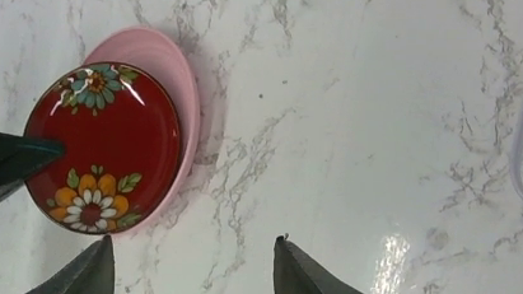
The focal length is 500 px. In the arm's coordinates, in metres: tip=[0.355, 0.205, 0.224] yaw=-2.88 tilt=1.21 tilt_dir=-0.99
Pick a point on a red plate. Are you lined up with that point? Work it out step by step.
Red plate: at (113, 117)
Spot straight below the gripper: (413, 273)
Offset right in the picture ≈ -0.243 m
Offset up in the picture ≈ 0.150 m
Picture right, in the arm's axes = (cos(yaw), sin(yaw)) = (cos(-2.88), sin(-2.88)) = (-0.966, -0.259)
Picture up, in the arm's axes = (-sin(yaw), cos(yaw)) = (0.259, -0.966)
Move = offset right × picture right + offset up × picture up = -0.243 × (-0.966, -0.259) + 0.150 × (0.259, -0.966) = (0.274, -0.082) m
New position = tip + move = (0.355, 0.205) + (0.274, -0.082) = (0.629, 0.123) m
Distance to move = √(0.274² + (-0.082)²) = 0.286 m
Lined up (within 0.02 m)? 0.286 ≥ 0.02, so no
